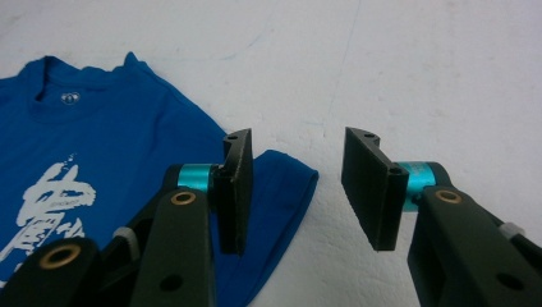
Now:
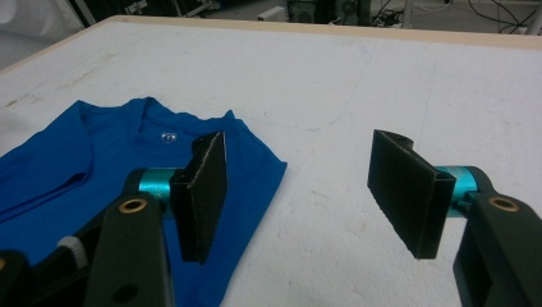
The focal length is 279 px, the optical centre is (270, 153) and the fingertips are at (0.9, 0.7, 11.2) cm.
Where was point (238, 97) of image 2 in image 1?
[149, 38]
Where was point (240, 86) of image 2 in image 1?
[152, 24]
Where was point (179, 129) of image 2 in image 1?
[82, 87]
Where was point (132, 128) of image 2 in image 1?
[30, 96]
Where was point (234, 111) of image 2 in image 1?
[137, 54]
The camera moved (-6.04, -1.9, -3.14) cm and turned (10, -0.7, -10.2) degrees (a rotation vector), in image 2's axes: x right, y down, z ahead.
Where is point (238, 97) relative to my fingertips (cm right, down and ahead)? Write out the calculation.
Match in image 1: (149, 38)
Lens distortion: small
With the camera's turn undone = (149, 38) rotated by (-10, 0.7, 10.2) degrees = (177, 74)
Shift in x = 177 - 238 = -61 px
Pixels from centre = 177 - 270 = -93 px
Depth = (focal length * move right - pixels from centre * move ahead) / shift = (279 * (-6.04) - (-93) * (-3.14)) / (-61) = (-1685.16 - 292.02) / (-61) = -1977.18 / (-61) = 32.4 cm
Right of the camera = (x - centre x) * depth / focal length = (238 - 270) * 32.4 / 279 = -3.7 cm
Down from the camera = (y - centre y) * depth / focal length = (97 - 153) * 32.4 / 279 = -6.5 cm
From the fingertips = (right, down, depth) - fingertips = (-3.7, -6.5, 32.4) - (0.9, 0.7, 11.2) = (-4.6, -7.2, 21.2) cm
Between the fingers? no
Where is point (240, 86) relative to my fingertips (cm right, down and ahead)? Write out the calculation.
Match in image 1: (152, 24)
Lens distortion: small
With the camera's turn undone = (152, 24) rotated by (-10, 0.7, 10.2) degrees = (182, 63)
Shift in x = 182 - 240 = -58 px
Pixels from centre = 182 - 270 = -88 px
Depth = (focal length * move right - pixels from centre * move ahead) / shift = (279 * (-6.04) - (-88) * (-3.14)) / (-58) = (-1685.16 - 276.32) / (-58) = -1961.48 / (-58) = 33.8 cm
Right of the camera = (x - centre x) * depth / focal length = (240 - 270) * 33.8 / 279 = -3.6 cm
Down from the camera = (y - centre y) * depth / focal length = (86 - 153) * 33.8 / 279 = -8.1 cm
From the fingertips = (right, down, depth) - fingertips = (-3.6, -8.1, 33.8) - (0.9, 0.7, 11.2) = (-4.5, -8.8, 22.6) cm
Between the fingers? no
